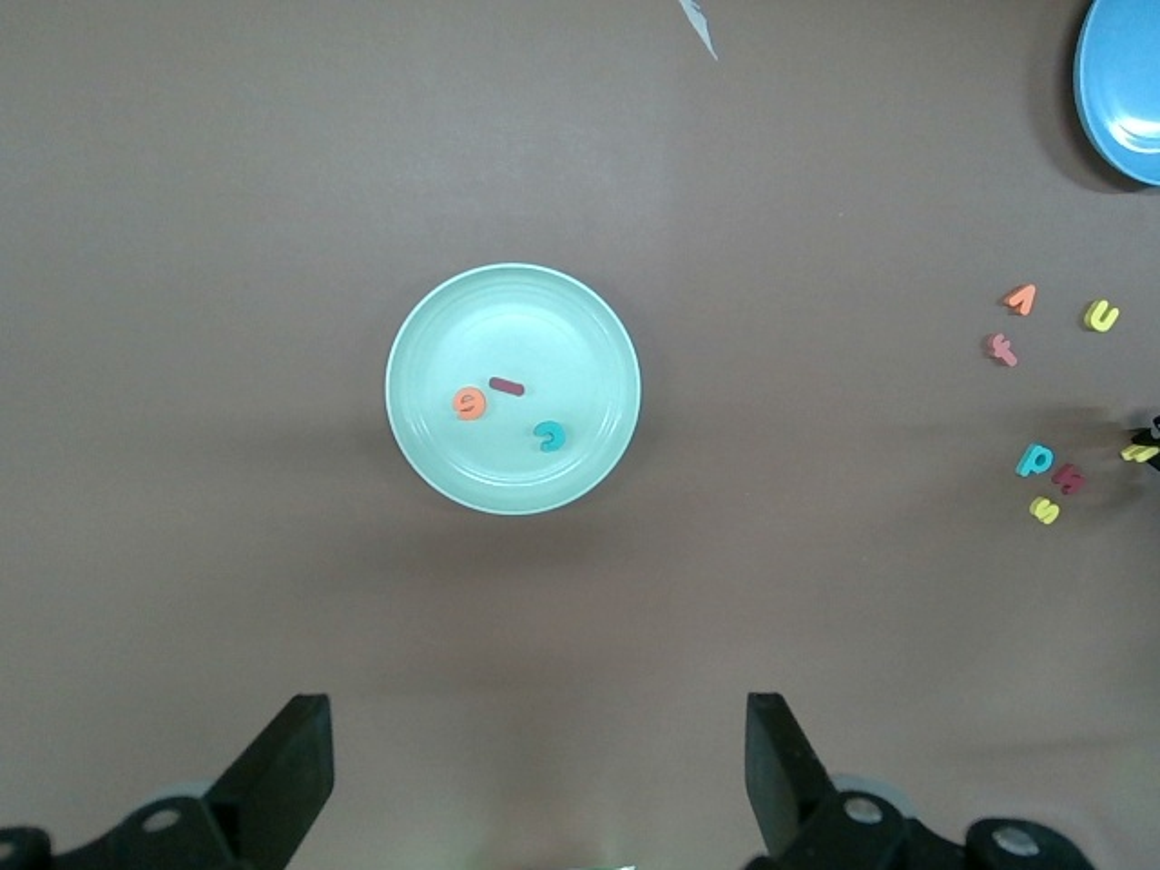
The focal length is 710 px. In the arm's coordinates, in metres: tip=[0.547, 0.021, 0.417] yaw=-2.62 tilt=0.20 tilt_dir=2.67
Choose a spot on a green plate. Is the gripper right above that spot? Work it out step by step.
Green plate: pixel (437, 444)
Where the gripper would land: (514, 390)
Offset right in the image ≈ -0.062 m
Offset up in the image ≈ -0.040 m
Image right, in the arm's axes = (cos(yaw), sin(yaw)) = (cos(-2.62), sin(-2.62)) = (-0.867, -0.498)
Image up, in the arm's axes = (-sin(yaw), cos(yaw)) = (0.498, -0.867)
Move = offset right · image right + offset up · image up = -0.062 · (-0.867, -0.498) + (-0.040) · (0.498, -0.867) = (0.034, 0.066) m
Target = tip + move = (0.547, 0.021) + (0.034, 0.066) = (0.581, 0.087) m
Length of the move = √(0.034² + 0.066²) = 0.074 m
Lined up (within 0.02 m)? 0.074 ≥ 0.02, so no
